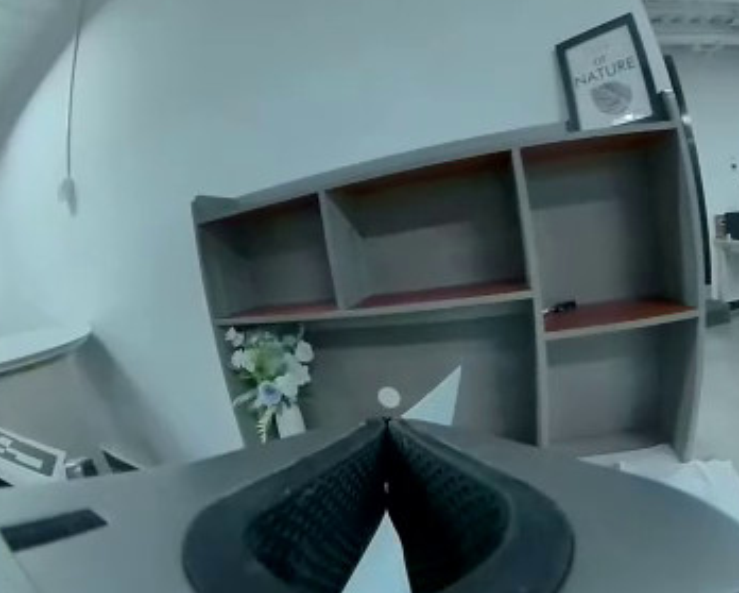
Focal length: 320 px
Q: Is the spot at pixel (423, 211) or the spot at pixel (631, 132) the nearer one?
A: spot at pixel (631, 132)
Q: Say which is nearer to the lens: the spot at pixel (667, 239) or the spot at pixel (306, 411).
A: spot at pixel (667, 239)
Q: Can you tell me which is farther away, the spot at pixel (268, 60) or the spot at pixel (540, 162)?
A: spot at pixel (268, 60)
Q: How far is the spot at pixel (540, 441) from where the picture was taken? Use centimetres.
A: 47.0
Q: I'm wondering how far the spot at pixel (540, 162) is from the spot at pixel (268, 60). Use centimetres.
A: 65.1
